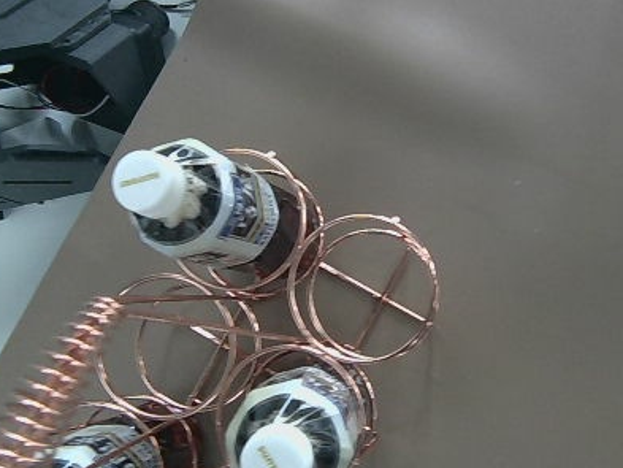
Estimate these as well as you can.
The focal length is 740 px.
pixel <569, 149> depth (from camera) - 53 cm
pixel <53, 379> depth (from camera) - 24 cm
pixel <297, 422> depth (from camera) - 35 cm
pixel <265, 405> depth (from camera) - 36 cm
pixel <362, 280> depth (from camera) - 54 cm
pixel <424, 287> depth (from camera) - 53 cm
